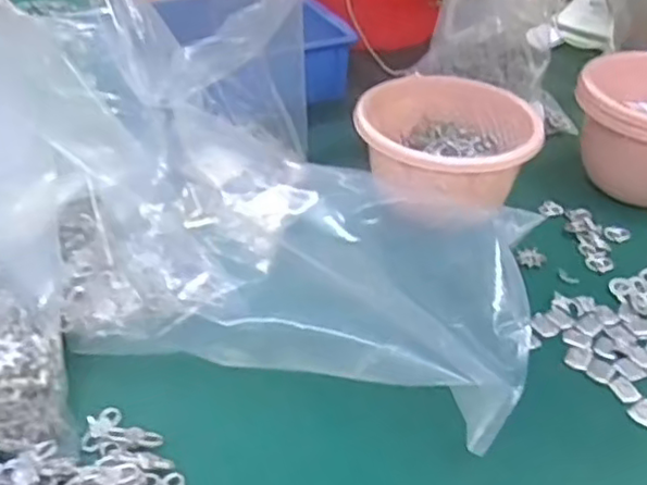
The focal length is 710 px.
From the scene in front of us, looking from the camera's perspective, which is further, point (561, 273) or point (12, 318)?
point (561, 273)

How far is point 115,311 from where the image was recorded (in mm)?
483

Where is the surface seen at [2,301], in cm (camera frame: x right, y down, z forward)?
(-19.3, 3.6, 43.8)

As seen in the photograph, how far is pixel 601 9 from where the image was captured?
92.7 cm

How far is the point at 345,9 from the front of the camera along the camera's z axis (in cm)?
82.8

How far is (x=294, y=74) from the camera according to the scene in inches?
23.08

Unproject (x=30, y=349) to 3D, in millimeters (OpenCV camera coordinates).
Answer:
(-165, 61, 407)

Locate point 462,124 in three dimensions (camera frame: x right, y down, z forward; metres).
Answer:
(0.127, -0.107, 0.643)

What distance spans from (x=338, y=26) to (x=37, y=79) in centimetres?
37.2

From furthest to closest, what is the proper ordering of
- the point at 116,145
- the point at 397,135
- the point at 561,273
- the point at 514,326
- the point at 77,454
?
the point at 397,135, the point at 561,273, the point at 116,145, the point at 514,326, the point at 77,454

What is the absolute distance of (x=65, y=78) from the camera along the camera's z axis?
47.7cm

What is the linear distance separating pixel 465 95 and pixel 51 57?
0.34m

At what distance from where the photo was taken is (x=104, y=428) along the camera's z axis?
42.0cm

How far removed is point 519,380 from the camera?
43.4cm

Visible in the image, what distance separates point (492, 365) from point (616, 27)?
2.168 feet

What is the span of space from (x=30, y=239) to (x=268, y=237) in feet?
0.53

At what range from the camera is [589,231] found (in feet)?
1.98

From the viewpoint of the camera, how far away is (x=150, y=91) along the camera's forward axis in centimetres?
51.1

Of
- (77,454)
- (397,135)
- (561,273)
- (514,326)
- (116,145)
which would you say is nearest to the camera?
(77,454)

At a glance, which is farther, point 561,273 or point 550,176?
point 550,176

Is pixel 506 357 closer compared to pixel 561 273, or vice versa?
pixel 506 357

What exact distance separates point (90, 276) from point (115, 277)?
0.052 feet

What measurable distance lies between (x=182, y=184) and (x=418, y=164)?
17.6 centimetres
